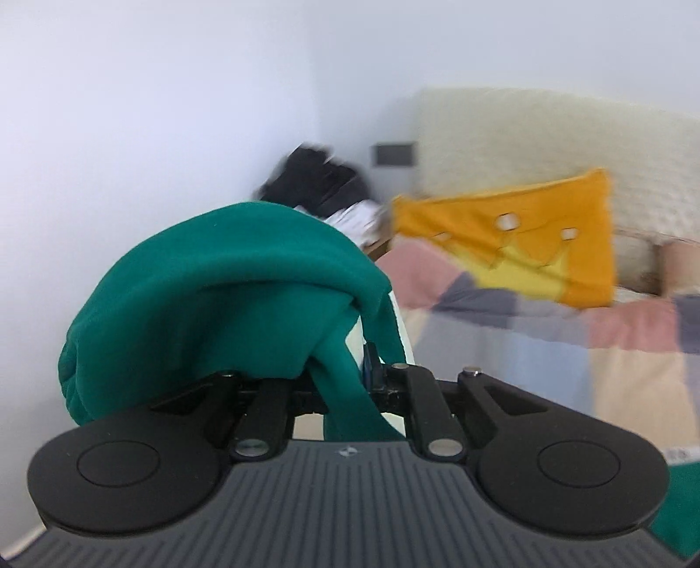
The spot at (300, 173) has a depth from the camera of 1038 mm.
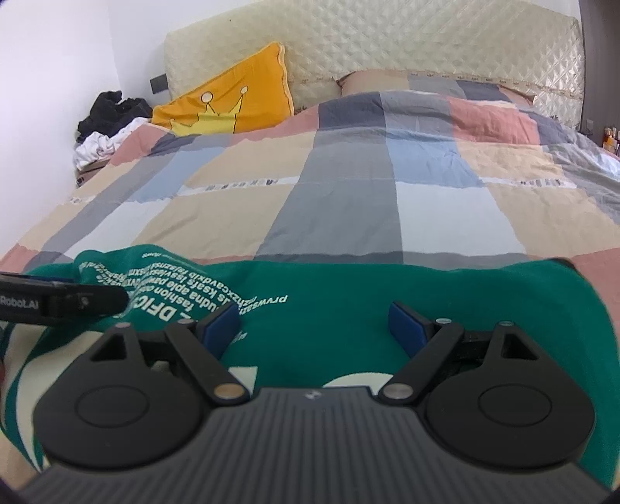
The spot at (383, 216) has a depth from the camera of 368 mm.
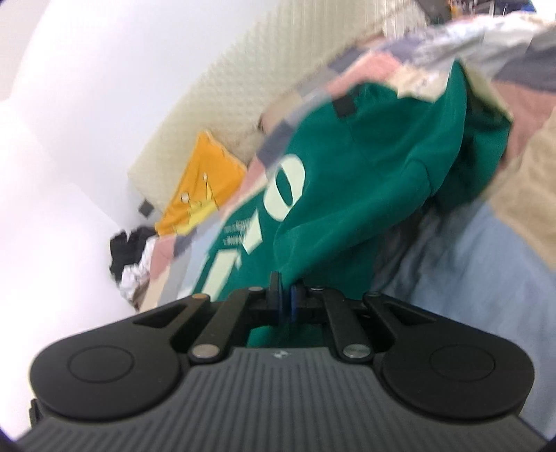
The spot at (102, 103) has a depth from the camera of 1148 mm.
